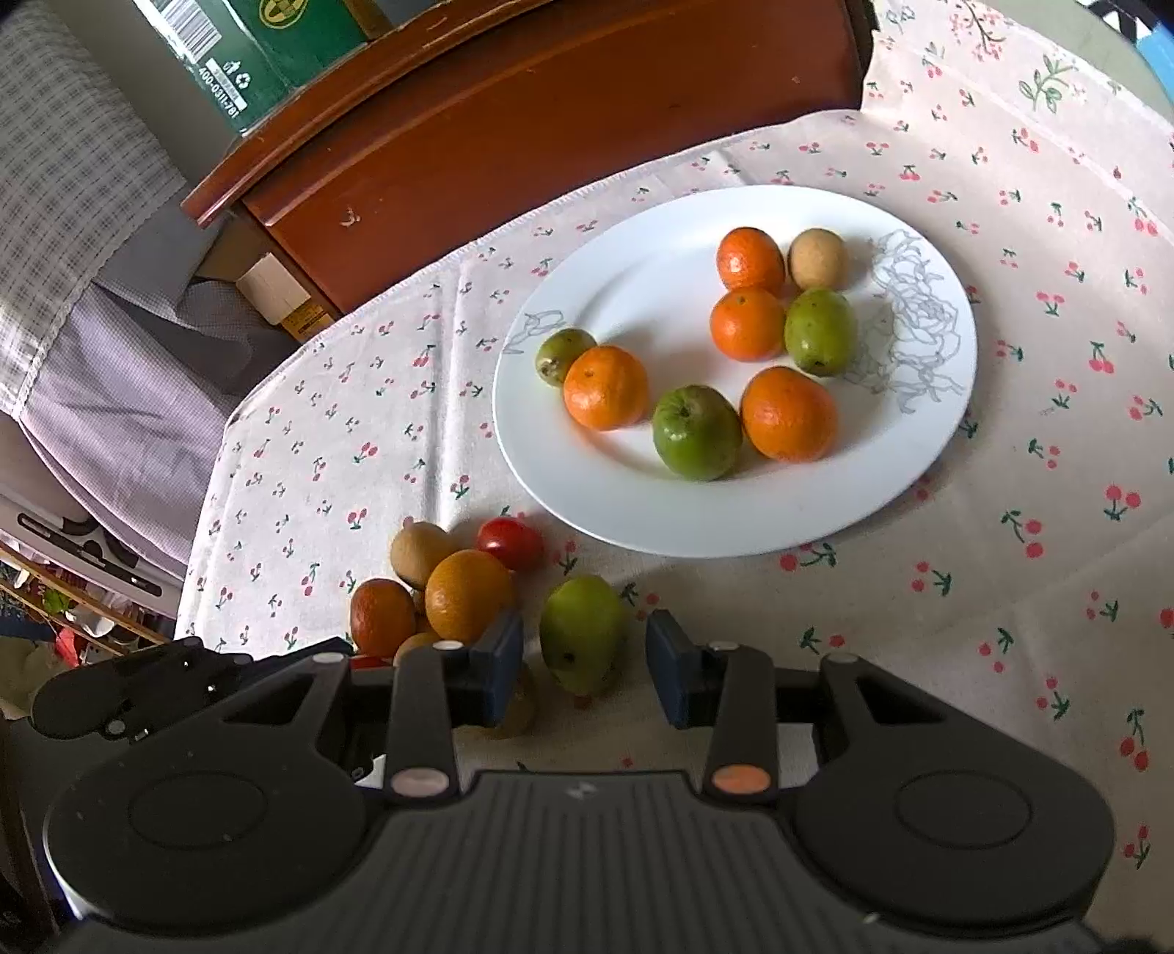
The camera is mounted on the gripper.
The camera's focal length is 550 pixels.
The depth of the white round plate at (587, 470) is 20.0 cm.
The pale green pear-shaped fruit at (581, 632) is roughly 2.4 cm across.
The direct distance between the pale green pear-shaped fruit at (581, 632) and the white round plate at (587, 470) works out to 7.7 cm.
